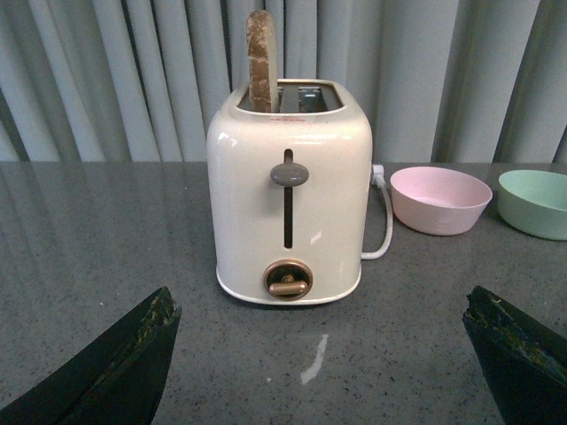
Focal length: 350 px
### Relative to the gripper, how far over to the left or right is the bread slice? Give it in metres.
left by 0.028

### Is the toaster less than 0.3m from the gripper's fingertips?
Yes

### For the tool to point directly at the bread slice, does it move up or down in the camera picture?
up

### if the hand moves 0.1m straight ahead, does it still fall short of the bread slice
Yes

